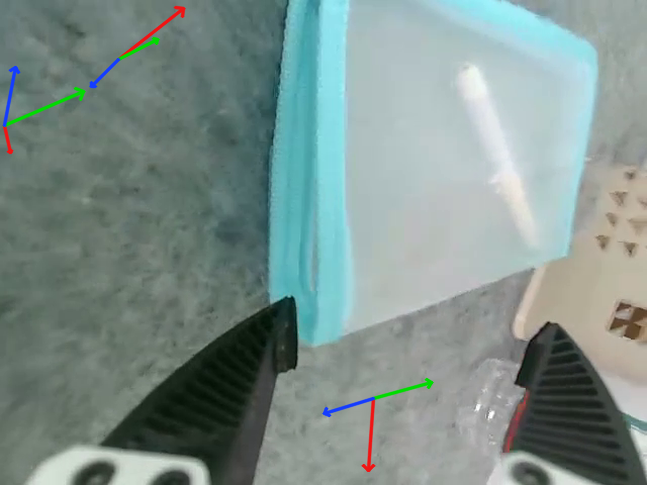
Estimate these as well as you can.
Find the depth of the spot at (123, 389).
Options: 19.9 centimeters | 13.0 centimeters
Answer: 13.0 centimeters
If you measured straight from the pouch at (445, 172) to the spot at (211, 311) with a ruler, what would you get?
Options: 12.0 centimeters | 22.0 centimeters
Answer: 12.0 centimeters
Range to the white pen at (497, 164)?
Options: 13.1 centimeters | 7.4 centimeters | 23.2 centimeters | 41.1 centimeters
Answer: 23.2 centimeters
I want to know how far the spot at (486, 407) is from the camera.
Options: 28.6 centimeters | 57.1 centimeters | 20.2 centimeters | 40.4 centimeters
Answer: 28.6 centimeters
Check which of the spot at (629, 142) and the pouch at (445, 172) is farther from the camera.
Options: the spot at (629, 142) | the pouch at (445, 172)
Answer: the spot at (629, 142)
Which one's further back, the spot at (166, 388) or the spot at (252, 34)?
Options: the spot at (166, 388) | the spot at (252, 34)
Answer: the spot at (252, 34)
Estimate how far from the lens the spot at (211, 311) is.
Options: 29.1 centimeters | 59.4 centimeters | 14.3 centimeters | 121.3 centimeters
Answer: 14.3 centimeters
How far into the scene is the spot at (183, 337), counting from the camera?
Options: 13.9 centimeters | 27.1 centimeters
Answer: 13.9 centimeters
